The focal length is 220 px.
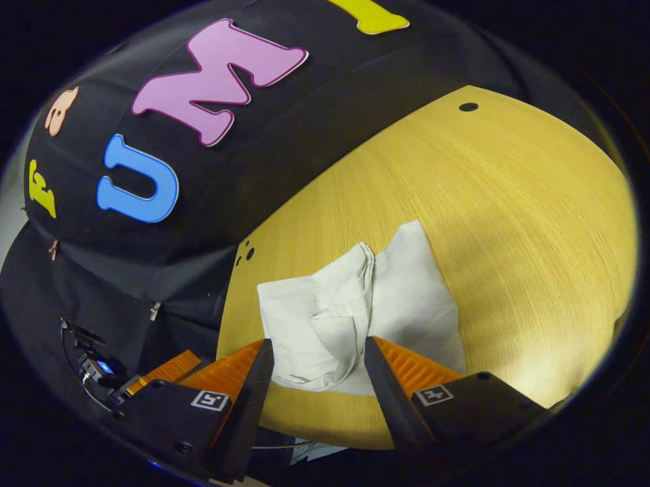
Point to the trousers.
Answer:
(353, 311)

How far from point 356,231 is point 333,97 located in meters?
0.402

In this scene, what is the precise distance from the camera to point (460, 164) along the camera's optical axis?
31.7 cm

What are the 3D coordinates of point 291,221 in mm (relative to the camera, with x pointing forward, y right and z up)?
(656, -102, 77)

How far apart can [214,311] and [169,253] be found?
1.419ft

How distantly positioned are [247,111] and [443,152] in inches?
18.61

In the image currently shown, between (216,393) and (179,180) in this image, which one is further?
(179,180)

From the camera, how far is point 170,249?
731 millimetres

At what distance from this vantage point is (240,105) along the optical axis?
0.411 metres

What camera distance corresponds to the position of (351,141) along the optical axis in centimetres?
57.9

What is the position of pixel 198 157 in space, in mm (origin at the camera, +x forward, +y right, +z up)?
(489, -347, 277)

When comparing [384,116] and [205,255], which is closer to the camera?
[384,116]

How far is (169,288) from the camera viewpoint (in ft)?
2.779

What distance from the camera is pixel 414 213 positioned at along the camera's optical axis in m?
0.345

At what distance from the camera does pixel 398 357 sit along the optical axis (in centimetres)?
10.9

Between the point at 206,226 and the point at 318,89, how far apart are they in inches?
24.91

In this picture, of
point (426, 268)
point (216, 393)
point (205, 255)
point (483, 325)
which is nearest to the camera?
point (216, 393)

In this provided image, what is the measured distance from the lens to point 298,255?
0.532 metres
